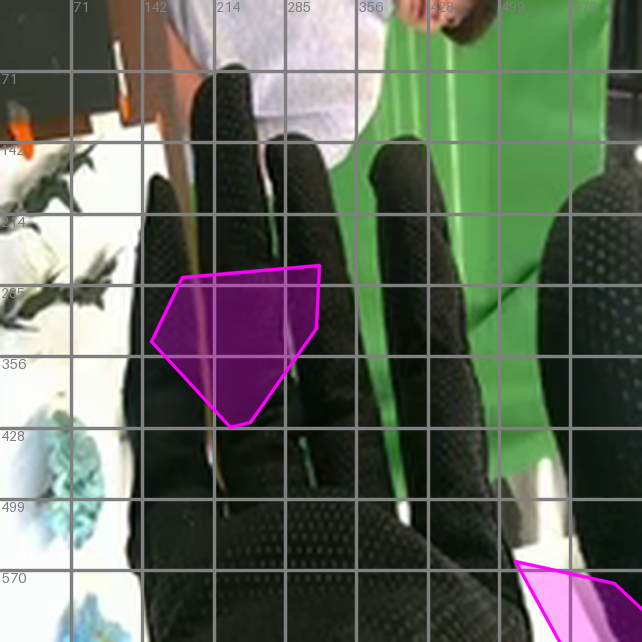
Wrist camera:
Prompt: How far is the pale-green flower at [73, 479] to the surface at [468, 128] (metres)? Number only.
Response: 1.581

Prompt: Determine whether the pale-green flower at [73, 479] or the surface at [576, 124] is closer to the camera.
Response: pale-green flower at [73, 479]

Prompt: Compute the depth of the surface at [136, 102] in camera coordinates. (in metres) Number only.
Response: 0.384

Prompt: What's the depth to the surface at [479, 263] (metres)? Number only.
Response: 1.685

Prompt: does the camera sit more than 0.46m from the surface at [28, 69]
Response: no

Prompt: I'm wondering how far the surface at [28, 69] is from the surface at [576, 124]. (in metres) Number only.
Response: 1.805

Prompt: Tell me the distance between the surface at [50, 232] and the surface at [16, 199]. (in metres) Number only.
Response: 0.027

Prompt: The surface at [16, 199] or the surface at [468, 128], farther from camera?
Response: surface at [468, 128]

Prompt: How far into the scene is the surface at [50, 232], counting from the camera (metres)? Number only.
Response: 0.260

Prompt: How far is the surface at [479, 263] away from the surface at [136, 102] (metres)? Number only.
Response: 1.530

